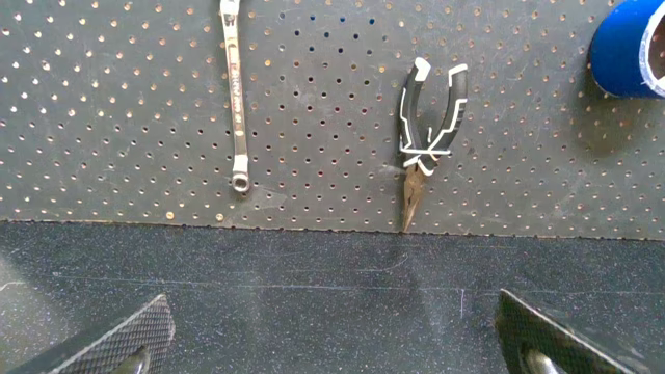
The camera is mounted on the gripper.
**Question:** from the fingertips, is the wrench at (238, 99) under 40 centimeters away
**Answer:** yes

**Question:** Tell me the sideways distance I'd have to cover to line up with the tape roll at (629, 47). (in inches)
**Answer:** Maybe 9.0 inches to the right.

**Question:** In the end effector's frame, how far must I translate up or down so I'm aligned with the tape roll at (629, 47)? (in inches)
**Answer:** It's 2.2 inches up in the gripper's frame.

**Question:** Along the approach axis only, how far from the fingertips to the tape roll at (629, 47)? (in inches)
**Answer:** 9.3 inches or so.

